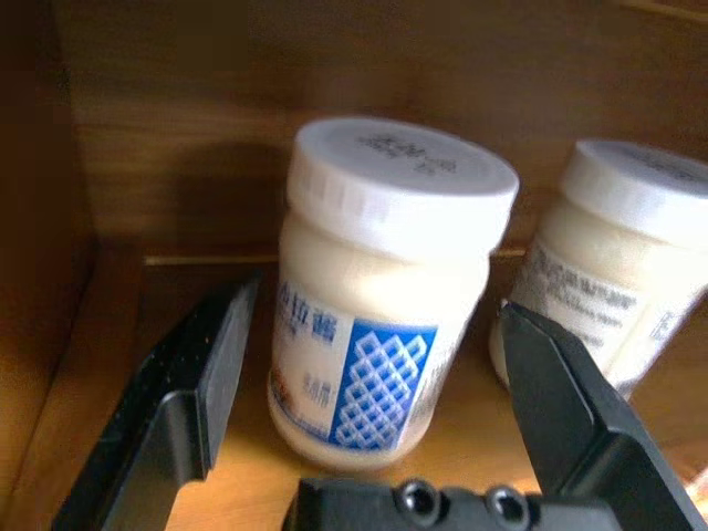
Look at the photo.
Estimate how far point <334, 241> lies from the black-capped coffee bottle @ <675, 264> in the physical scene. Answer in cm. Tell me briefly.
I can't spot any black-capped coffee bottle.
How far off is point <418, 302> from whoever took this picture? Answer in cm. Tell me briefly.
About 10.1cm.
